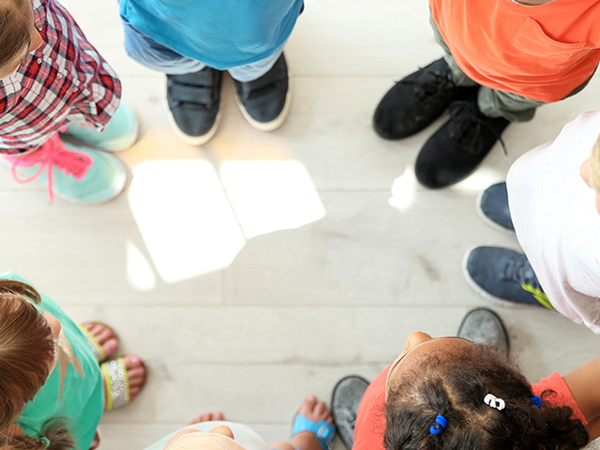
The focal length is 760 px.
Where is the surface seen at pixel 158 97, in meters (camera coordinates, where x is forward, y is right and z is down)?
(1.81, -0.34, -0.30)

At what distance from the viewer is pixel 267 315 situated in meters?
1.80

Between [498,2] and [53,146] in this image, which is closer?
[498,2]

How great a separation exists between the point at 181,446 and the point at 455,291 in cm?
77

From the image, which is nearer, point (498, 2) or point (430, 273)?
point (498, 2)

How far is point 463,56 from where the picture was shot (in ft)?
4.46

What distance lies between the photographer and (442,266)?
1.79m

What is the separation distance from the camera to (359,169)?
5.90ft

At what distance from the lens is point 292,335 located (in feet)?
5.88

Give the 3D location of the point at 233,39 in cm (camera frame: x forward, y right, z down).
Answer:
(130, -11, -32)

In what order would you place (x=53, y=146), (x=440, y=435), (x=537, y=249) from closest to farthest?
(x=440, y=435), (x=537, y=249), (x=53, y=146)

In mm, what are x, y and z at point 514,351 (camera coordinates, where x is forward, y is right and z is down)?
(1782, 495, 289)

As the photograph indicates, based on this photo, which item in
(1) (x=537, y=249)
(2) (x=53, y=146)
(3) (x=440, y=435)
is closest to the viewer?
(3) (x=440, y=435)

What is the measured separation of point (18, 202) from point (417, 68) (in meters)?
0.99

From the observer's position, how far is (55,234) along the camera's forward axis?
1811mm

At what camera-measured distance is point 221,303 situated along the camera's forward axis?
1.80 m

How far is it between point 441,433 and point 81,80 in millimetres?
898

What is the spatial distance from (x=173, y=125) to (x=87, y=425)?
0.69 m

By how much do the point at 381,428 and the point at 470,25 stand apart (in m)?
0.69

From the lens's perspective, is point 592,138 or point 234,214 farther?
point 234,214

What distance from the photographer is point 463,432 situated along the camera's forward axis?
1.07 m

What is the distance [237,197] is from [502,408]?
0.91m

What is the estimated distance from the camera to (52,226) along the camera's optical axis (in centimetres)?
181
